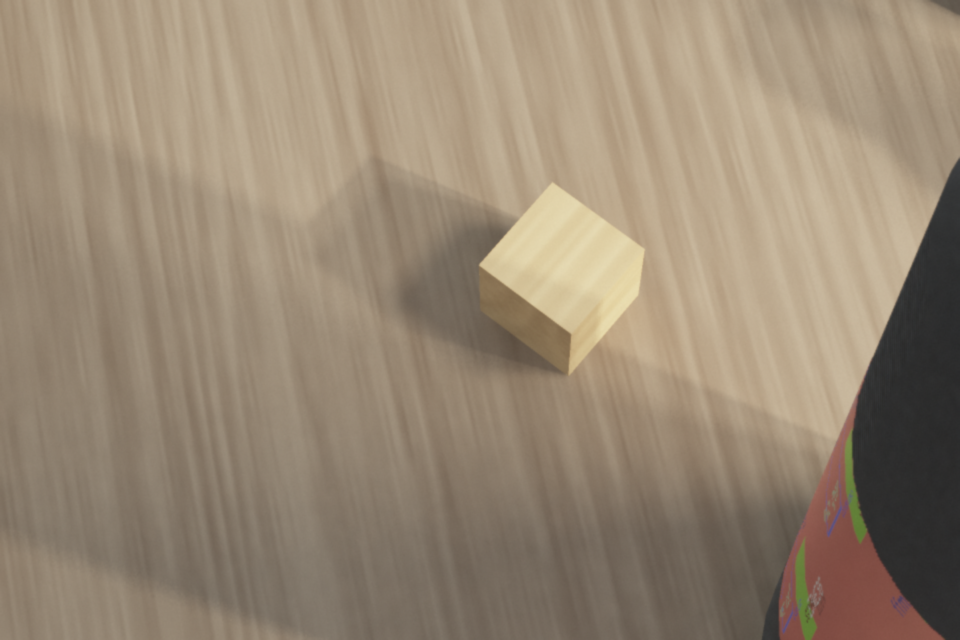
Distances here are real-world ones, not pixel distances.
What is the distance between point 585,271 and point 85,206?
0.138 m

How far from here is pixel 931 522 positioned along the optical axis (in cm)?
35.5

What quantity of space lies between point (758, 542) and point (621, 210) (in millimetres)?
97

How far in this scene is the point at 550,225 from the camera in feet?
1.815

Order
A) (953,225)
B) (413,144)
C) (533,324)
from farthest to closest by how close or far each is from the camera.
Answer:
(413,144)
(533,324)
(953,225)

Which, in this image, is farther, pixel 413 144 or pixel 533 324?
pixel 413 144

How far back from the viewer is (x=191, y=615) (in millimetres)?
546

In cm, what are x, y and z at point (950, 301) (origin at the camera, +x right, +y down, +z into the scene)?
(6.8, -0.3, 32.0)

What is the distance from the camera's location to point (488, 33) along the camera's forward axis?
23.91 inches

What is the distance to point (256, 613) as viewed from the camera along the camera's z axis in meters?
0.546

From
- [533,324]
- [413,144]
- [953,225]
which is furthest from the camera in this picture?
[413,144]

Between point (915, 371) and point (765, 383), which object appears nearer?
point (915, 371)

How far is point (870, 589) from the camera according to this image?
403mm

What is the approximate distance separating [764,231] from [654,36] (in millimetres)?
65

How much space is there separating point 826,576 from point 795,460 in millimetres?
127

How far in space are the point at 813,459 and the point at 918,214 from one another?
75 millimetres

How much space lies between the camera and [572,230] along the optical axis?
0.553m

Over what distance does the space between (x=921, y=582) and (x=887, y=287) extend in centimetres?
21.2

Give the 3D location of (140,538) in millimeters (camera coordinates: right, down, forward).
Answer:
(-85, 55, 554)

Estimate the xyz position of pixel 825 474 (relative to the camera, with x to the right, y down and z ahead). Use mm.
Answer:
(69, 31, 441)

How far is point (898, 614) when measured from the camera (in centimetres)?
39.5

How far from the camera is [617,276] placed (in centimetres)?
54.8

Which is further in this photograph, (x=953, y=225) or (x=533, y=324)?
(x=533, y=324)
